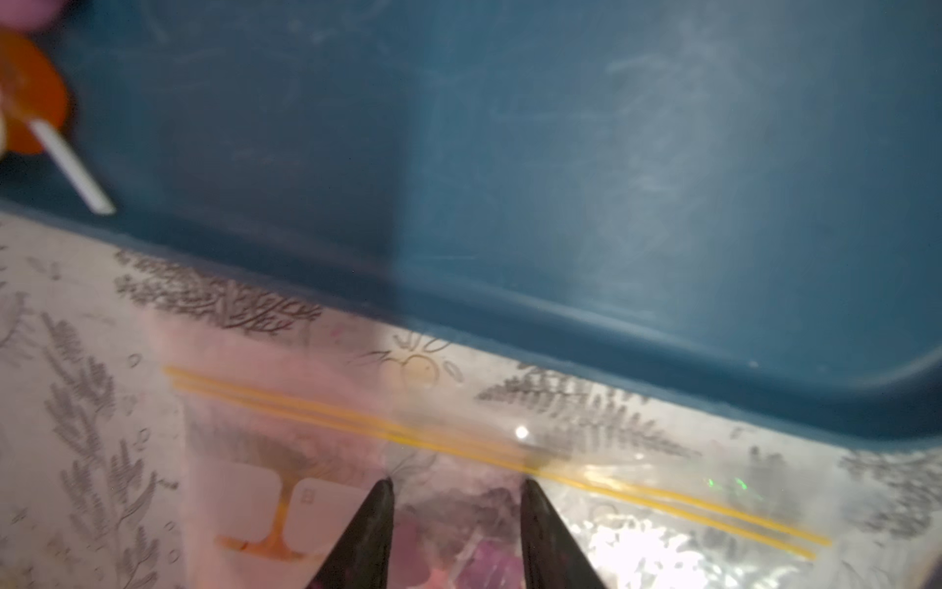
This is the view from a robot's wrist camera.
I need to center on the dark blue tray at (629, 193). Shift left or right?

Right.

Does the robot need to move its hand up or down, as its camera sees things, to point at the dark blue tray?

Up.

How far does the dark blue tray lie from the point of view of this shot (cm)? Roughly is fine.

7 cm.

